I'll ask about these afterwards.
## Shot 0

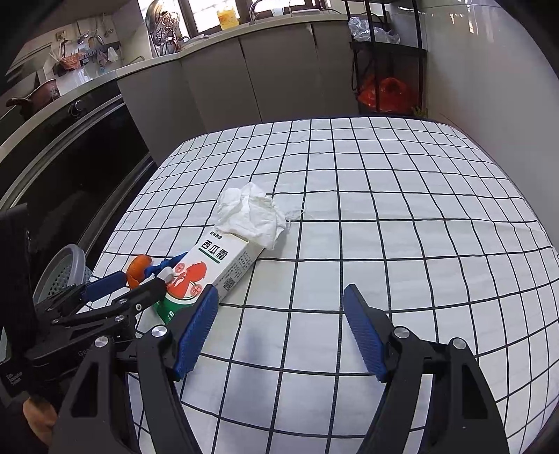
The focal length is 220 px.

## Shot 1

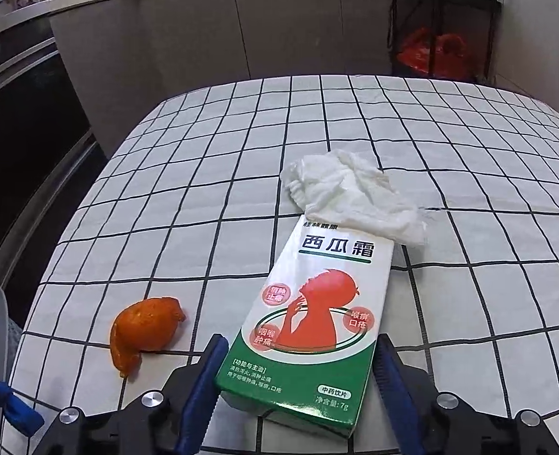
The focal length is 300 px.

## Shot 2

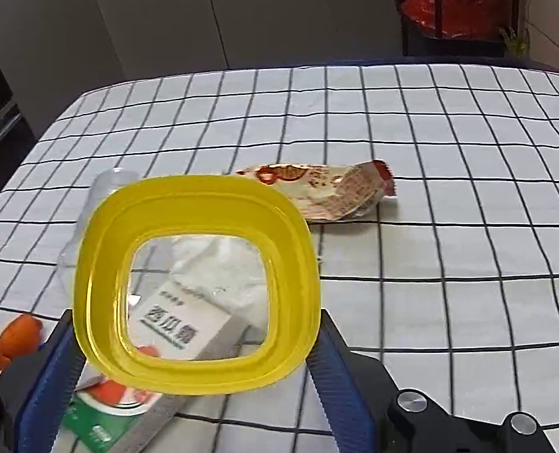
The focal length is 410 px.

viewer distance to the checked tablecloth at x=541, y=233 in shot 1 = 0.155 meters
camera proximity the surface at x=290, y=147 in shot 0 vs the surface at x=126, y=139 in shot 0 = the surface at x=290, y=147 in shot 0
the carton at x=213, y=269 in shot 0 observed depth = 0.170 meters
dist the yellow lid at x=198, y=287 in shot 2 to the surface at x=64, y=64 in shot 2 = 0.973 meters
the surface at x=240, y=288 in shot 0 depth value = 0.185 meters
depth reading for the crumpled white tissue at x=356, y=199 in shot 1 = 0.156 meters
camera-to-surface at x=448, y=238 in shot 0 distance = 0.169 meters
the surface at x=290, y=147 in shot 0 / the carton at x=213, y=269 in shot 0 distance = 0.254 meters
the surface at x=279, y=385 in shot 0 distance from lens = 0.126 meters
